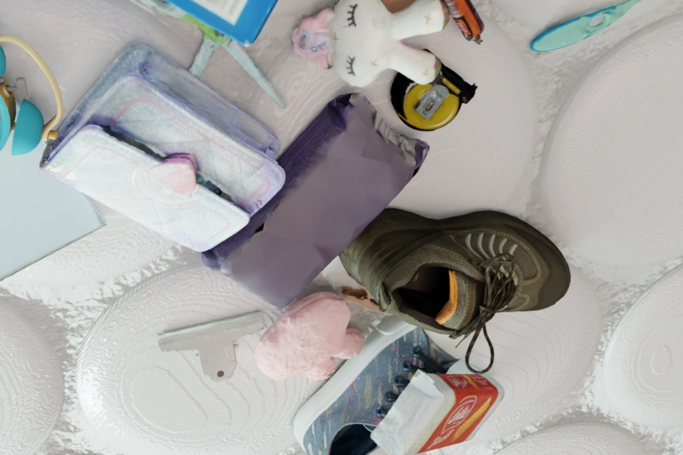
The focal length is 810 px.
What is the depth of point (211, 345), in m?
0.75
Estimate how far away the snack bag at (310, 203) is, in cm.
70.1
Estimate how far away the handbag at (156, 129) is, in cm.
64.3
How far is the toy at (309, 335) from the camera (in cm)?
78.6
